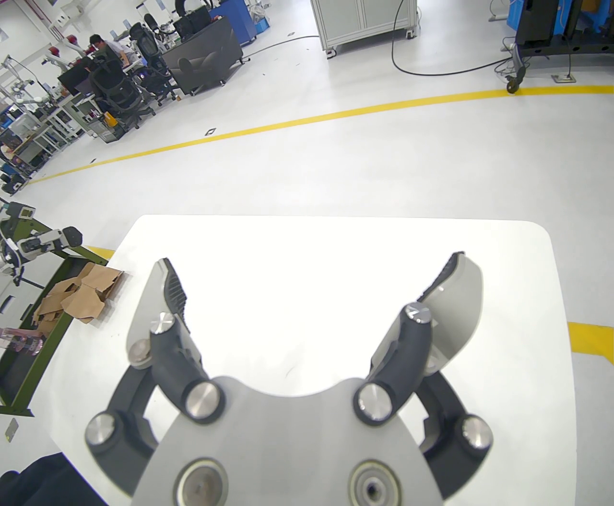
Taking depth into account, what's the distance between the carton at x=81, y=295 and the surface at x=126, y=175 in m? Round it.
Answer: 2.6 m.
Taking depth into account, what's the distance between the surface at x=279, y=251 and the surface at x=492, y=19 in m? Round it.
Answer: 3.3 m.
Taking depth into account, what's the distance between the surface at x=432, y=109 and the surface at x=325, y=118 in m? Round it.
Answer: 0.8 m.
Taking depth into account, what's the distance between the surface at x=321, y=143 and the surface at x=451, y=122 in m? Round it.
Answer: 0.8 m.
How much distance separates the camera from the carton at x=81, y=295 in m? Round it.
Answer: 0.6 m.
Is the surface at x=321, y=143 less than 2.6 m away from where the picture was taken?
Answer: Yes.
Which is closest to the camera between the surface at x=325, y=118 and the surface at x=126, y=175?
Answer: The surface at x=325, y=118.
distance from camera to the surface at x=492, y=19 in m? Round it.
Answer: 1.9 m.
